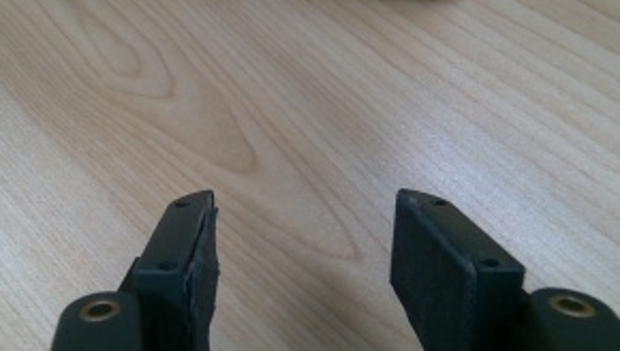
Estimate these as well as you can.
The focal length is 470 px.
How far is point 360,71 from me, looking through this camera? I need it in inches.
approx. 5.9 in
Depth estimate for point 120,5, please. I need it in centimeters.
approx. 15.4 cm
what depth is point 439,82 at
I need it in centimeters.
approx. 15.1 cm
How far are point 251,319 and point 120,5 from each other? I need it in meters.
approx. 0.113 m
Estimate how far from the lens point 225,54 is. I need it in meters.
approx. 0.151 m
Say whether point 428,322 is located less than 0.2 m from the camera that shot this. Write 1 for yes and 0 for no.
1
